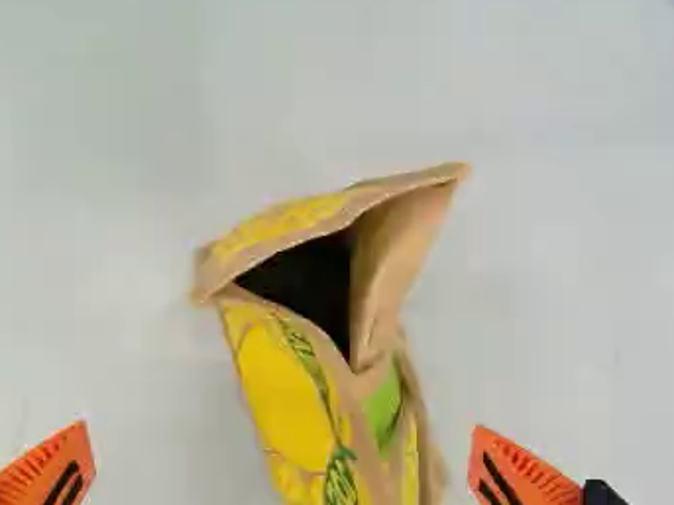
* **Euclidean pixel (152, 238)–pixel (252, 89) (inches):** 9.3
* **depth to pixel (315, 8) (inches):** 26.7
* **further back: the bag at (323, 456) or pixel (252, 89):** pixel (252, 89)
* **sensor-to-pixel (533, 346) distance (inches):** 26.4
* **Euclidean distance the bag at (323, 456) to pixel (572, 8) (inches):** 26.3
